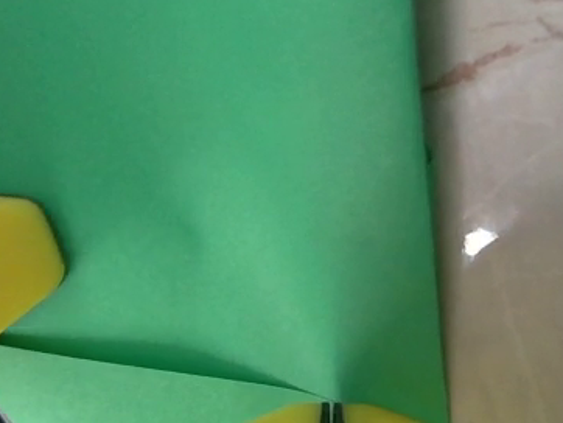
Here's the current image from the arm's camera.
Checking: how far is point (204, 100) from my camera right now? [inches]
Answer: Depth: 3.3 in.
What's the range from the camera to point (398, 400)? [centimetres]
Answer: The depth is 8.0 cm.
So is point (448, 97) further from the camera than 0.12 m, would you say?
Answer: No.
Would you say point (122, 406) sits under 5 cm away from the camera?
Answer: No.
